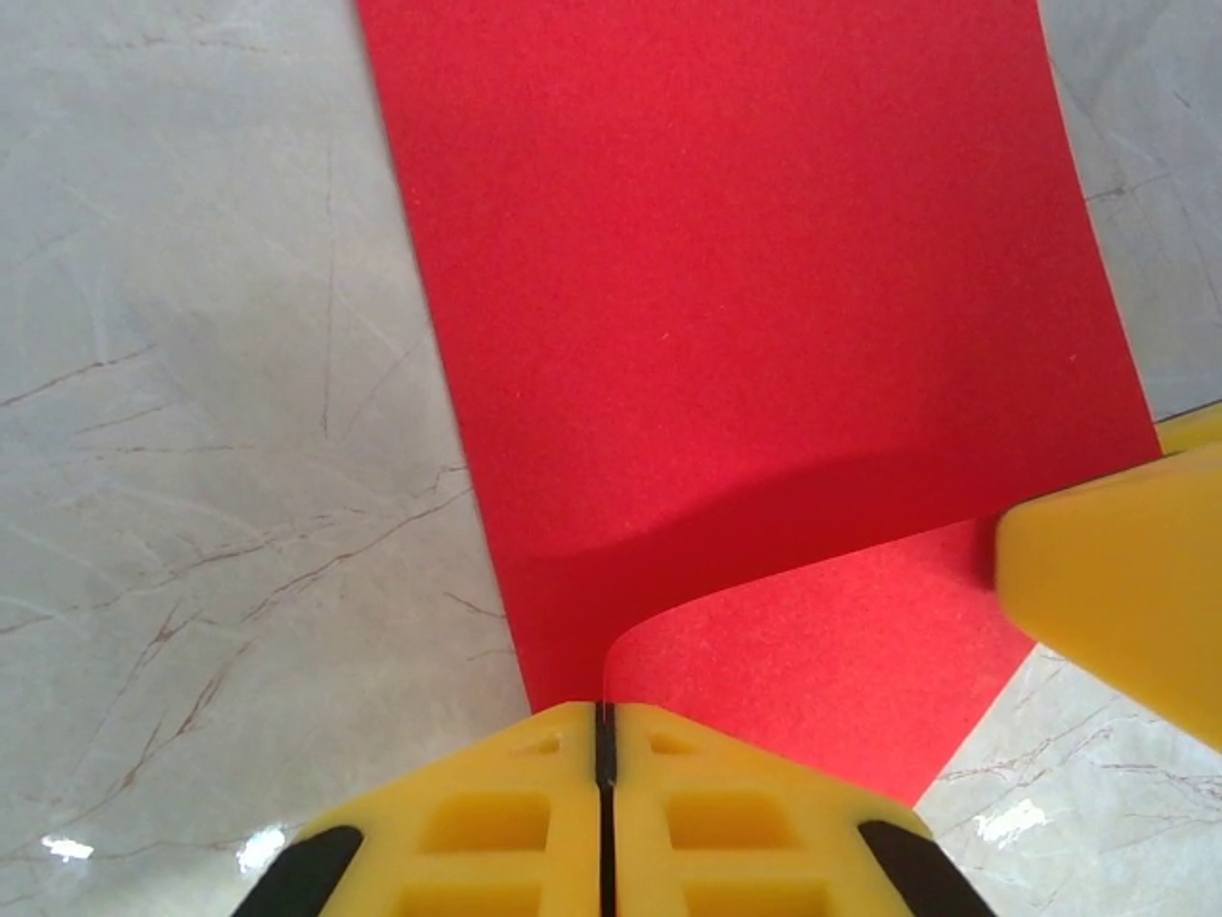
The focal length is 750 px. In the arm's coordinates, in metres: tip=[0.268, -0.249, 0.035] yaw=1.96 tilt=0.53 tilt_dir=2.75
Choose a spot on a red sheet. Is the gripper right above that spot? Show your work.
Red sheet: pixel (766, 285)
Spot straight below the gripper: (559, 694)
Error right in the picture ≈ 0.033 m
Error up in the picture ≈ 0.060 m
Picture right, in the arm's axes = (cos(yaw), sin(yaw)) = (cos(1.96), sin(1.96)) = (-0.379, 0.925)
Picture up, in the arm's axes = (-sin(yaw), cos(yaw)) = (-0.925, -0.379)
Move = error right × picture right + error up × picture up = 0.033 × (-0.379, 0.925) + 0.060 × (-0.925, -0.379) = (-0.068, 0.008) m
New position = tip + move = (0.268, -0.249) + (-0.068, 0.008) = (0.200, -0.241) m
Length of the move = √((-0.068)² + 0.008²) = 0.068 m
Lined up (within 0.02 m)? 0.068 ≥ 0.02, so no
